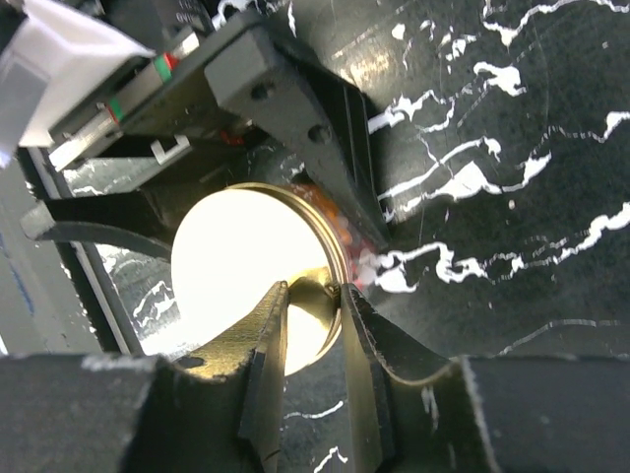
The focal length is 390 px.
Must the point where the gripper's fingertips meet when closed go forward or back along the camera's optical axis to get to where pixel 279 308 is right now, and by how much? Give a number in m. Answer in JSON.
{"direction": "back", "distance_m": 0.033}

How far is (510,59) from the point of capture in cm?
17.0

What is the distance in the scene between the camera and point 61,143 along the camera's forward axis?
14.4 cm

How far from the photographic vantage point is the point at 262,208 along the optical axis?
0.501 feet

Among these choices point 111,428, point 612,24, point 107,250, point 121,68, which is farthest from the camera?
point 107,250

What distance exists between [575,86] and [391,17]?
89 mm

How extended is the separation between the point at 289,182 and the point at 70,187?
0.189 metres

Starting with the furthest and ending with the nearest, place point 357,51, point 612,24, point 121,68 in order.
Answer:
point 357,51, point 612,24, point 121,68

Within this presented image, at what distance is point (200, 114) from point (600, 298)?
0.190m

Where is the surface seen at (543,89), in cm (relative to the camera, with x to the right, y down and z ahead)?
(9.9, -6.6, 16.7)

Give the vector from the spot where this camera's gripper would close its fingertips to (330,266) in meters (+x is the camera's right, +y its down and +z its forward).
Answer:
(0.006, -0.009, 0.000)

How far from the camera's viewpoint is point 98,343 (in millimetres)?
305

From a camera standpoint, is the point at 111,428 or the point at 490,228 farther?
the point at 490,228

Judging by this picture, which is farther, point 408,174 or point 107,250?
point 107,250

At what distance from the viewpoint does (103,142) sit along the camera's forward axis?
0.476ft

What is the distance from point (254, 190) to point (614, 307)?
0.545 ft

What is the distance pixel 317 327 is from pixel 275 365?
48mm

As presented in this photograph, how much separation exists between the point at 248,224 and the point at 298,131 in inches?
1.69

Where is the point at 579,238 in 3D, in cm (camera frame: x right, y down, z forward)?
(11.7, -0.1, 17.1)

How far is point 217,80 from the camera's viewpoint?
0.379ft

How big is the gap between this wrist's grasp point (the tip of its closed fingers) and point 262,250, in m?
0.027

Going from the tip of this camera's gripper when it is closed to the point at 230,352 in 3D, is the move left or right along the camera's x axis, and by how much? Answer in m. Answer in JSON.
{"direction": "left", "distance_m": 0.017}

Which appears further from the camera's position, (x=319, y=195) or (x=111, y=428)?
(x=319, y=195)

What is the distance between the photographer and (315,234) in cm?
14.9

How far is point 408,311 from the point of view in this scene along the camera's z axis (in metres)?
0.206

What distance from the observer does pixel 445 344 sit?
20.1 centimetres

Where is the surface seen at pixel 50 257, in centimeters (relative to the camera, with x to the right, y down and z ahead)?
(-21.8, 1.4, 31.0)
